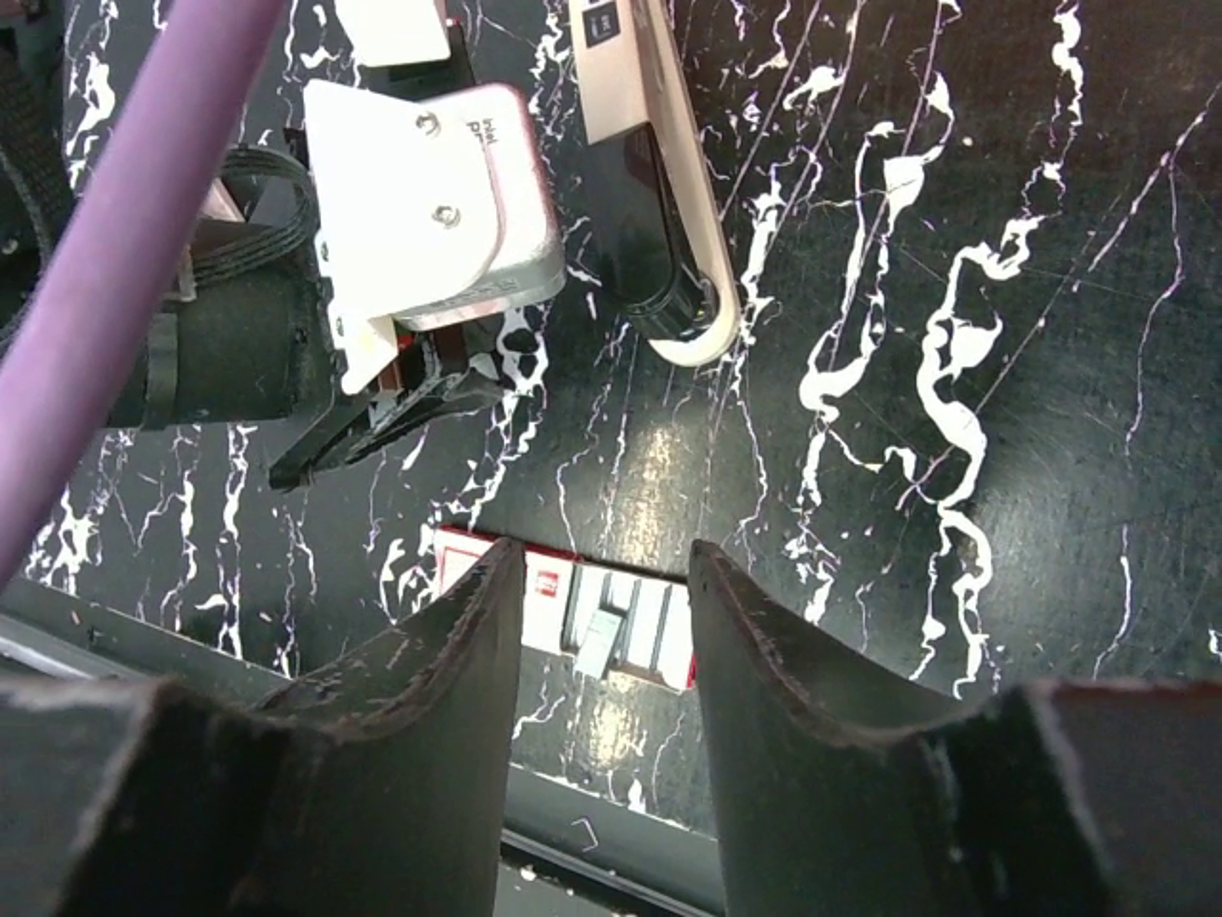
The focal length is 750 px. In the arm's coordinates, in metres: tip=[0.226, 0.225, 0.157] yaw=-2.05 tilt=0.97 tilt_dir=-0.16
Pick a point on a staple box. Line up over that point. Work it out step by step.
Staple box: pixel (640, 640)
Where the gripper would land: (777, 528)
Error right in the picture ≈ -0.054 m
Error up in the picture ≈ -0.045 m
Picture right, in the arm's axes = (cos(yaw), sin(yaw)) = (cos(-2.05), sin(-2.05)) = (-0.461, -0.887)
Picture up, in the arm's axes = (-sin(yaw), cos(yaw)) = (0.887, -0.461)
Move = error right × picture right + error up × picture up = -0.054 × (-0.461, -0.887) + (-0.045) × (0.887, -0.461) = (-0.015, 0.069) m
Target = tip + move = (0.226, 0.225) + (-0.015, 0.069) = (0.211, 0.294) m
Length of the move = √((-0.015)² + 0.069²) = 0.071 m
Lined up to begin with (within 0.02 m)? 0.071 ≥ 0.02, so no
